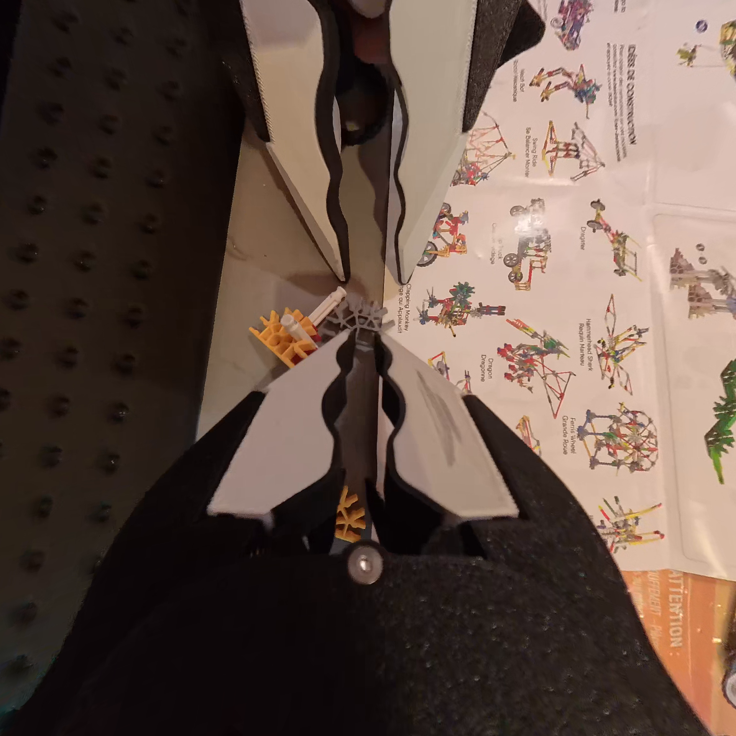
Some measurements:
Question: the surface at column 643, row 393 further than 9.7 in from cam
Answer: nope

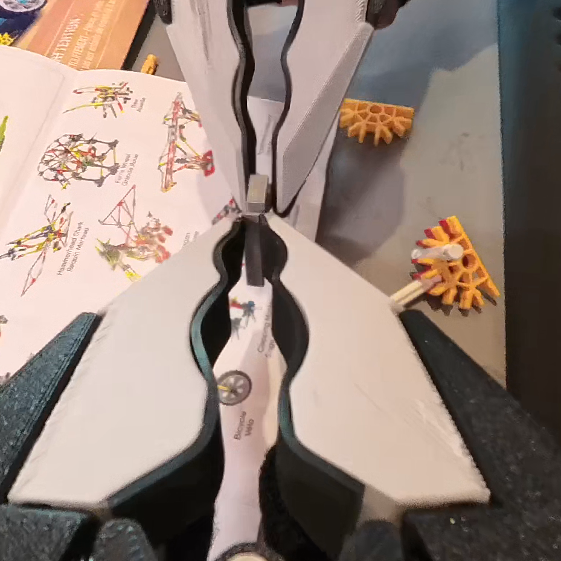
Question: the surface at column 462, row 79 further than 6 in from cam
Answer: yep

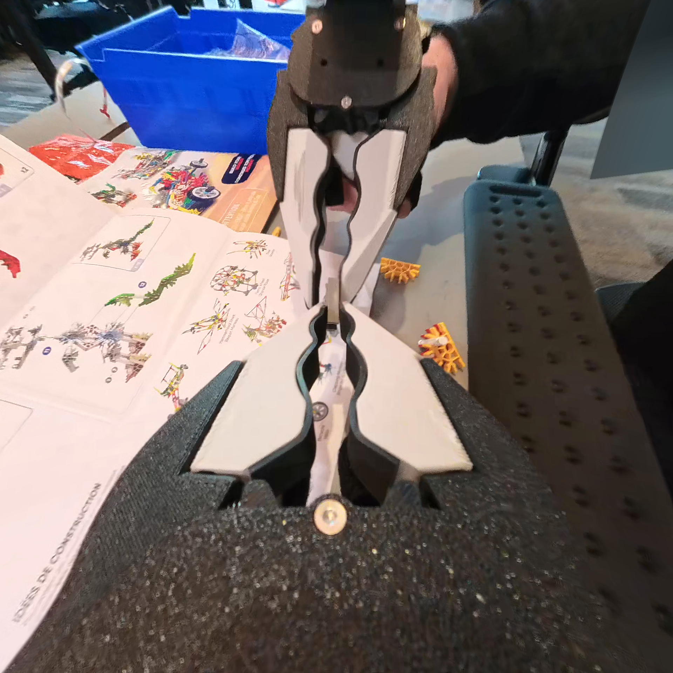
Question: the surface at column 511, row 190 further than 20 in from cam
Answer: nope

